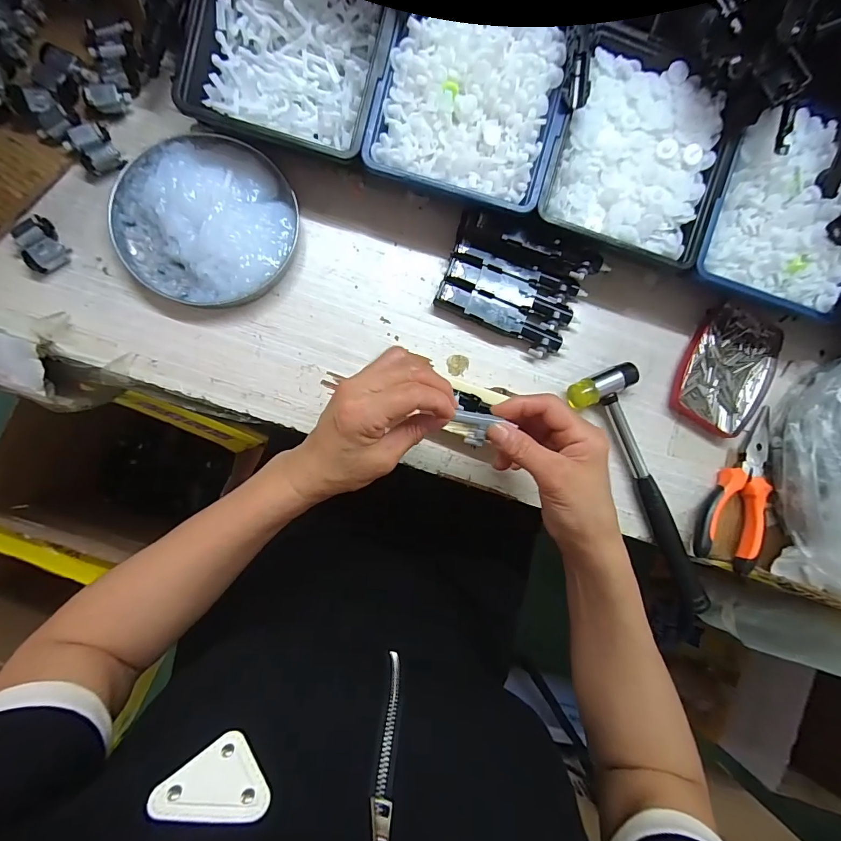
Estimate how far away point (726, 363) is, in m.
0.385
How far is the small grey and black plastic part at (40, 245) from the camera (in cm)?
32.7
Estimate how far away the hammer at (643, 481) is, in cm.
37.1
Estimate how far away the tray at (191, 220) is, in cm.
33.9
